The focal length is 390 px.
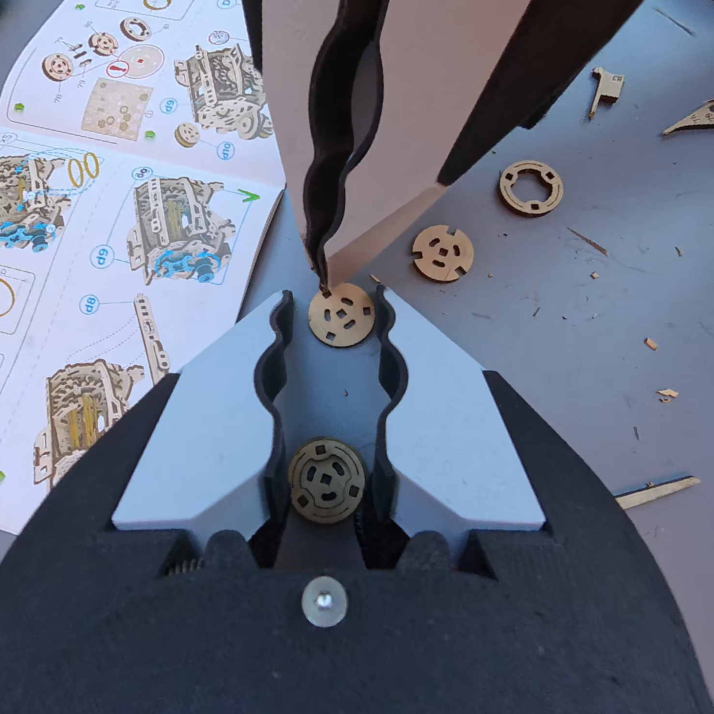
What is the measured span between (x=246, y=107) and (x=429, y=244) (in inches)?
4.06

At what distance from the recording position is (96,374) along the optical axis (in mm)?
145

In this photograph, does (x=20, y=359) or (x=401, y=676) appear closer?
(x=401, y=676)

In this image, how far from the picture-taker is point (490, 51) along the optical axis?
0.222 ft

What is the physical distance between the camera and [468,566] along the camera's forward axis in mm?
68

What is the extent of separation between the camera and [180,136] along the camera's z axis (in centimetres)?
16.4

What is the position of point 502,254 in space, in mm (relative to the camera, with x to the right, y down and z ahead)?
(59, -43, 159)

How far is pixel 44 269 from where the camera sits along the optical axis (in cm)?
15.0

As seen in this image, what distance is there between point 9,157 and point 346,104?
0.523ft

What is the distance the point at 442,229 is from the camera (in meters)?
0.157

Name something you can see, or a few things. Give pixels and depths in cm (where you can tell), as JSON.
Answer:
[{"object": "ring", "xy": [530, 188]}, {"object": "notched disc", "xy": [442, 253], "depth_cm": 15.8}, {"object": "darker ringed disc", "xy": [326, 480], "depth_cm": 13.7}, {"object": "open instruction booklet", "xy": [72, 215], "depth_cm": 15.2}, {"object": "thin stick", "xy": [656, 490], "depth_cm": 14.0}]

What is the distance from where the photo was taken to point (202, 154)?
0.535 ft

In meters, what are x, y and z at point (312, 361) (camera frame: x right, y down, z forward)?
(-0.017, 0.000, 0.149)

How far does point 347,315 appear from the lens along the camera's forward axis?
0.499 feet

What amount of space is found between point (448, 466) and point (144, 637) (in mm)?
51

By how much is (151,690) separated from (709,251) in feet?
0.701

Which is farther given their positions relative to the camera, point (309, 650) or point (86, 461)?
point (86, 461)

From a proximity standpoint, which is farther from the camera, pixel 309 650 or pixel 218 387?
pixel 218 387
